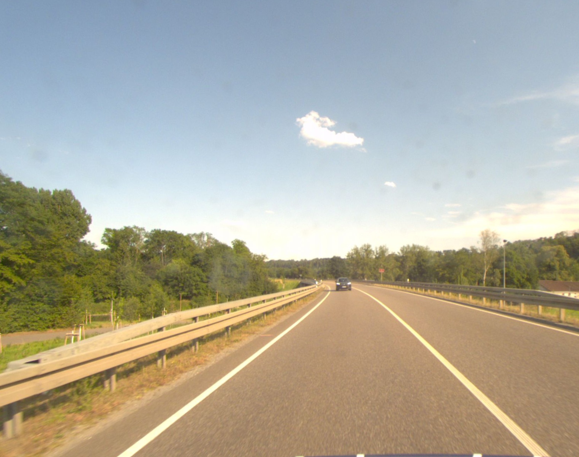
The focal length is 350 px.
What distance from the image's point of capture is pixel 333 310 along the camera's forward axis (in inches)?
673

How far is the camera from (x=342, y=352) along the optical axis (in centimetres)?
729

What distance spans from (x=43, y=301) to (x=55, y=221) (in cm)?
1113

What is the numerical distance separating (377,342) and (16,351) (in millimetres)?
34830

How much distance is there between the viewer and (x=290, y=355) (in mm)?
7459

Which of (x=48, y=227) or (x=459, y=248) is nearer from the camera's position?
(x=48, y=227)

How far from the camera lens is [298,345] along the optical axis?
28.1 ft

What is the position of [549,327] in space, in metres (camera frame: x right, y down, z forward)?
(7.36, 2.67, 8.20)

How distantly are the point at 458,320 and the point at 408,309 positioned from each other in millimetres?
4241

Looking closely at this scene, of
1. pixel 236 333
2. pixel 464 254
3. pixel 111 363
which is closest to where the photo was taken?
pixel 111 363

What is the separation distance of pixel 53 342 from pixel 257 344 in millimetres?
36466

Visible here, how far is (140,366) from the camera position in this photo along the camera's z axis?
551cm

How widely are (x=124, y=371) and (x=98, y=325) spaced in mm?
56757

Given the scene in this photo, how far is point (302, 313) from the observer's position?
16.5 m

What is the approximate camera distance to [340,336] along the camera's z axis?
9.18m

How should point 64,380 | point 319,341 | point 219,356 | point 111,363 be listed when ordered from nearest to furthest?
point 64,380 → point 111,363 → point 219,356 → point 319,341

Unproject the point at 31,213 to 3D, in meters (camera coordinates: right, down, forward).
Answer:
(-29.83, -1.24, 50.03)

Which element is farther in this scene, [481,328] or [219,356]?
[481,328]

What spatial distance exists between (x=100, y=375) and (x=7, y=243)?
5210 centimetres

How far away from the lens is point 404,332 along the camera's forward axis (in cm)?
907

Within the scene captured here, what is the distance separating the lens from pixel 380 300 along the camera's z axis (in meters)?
20.8

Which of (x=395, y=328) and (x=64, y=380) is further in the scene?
(x=395, y=328)

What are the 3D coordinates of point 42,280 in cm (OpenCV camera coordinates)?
(-2935, 687, 4965)
